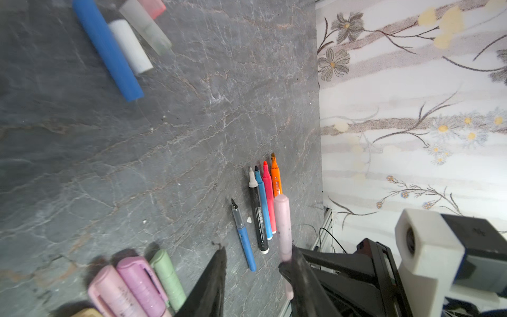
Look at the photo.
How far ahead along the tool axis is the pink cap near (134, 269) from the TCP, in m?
About 0.020 m along the axis.
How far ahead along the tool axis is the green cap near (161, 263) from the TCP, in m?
About 0.032 m along the axis.
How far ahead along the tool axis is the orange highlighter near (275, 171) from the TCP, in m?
About 0.207 m along the axis.
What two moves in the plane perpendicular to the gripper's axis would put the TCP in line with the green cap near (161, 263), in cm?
The gripper should go 8.1 cm left and 5.3 cm down.
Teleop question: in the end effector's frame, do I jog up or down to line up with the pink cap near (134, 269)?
For pointing at the pink cap near (134, 269), the required vertical shift in the end effector's frame is down.
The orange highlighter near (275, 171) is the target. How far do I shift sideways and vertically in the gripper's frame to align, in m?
You'd move 0.032 m right and 0.074 m down.
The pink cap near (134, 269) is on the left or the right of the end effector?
From what I can see, left.
